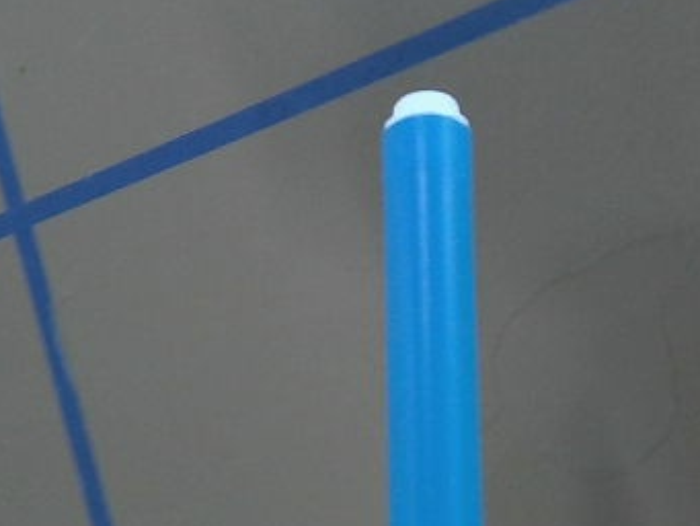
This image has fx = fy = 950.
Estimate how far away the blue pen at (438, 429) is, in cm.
15.1
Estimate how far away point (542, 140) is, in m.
0.330
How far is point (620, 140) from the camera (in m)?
0.322
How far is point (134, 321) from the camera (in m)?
0.383
